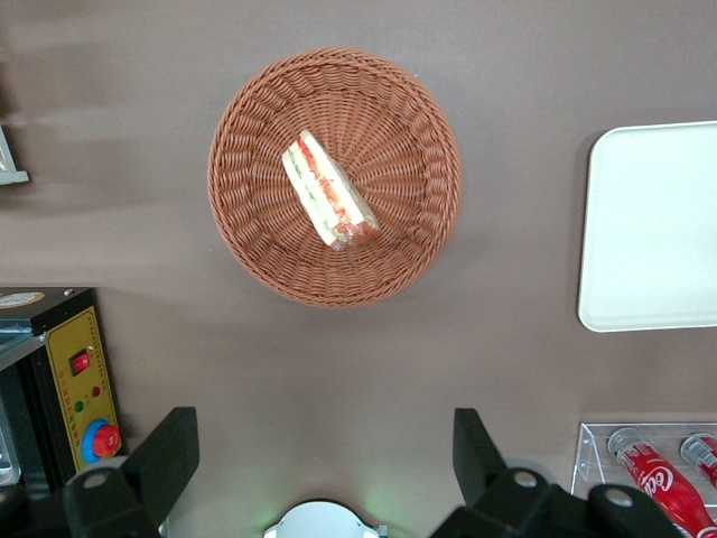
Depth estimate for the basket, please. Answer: approximately 51.0 cm
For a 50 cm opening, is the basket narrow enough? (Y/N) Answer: Y
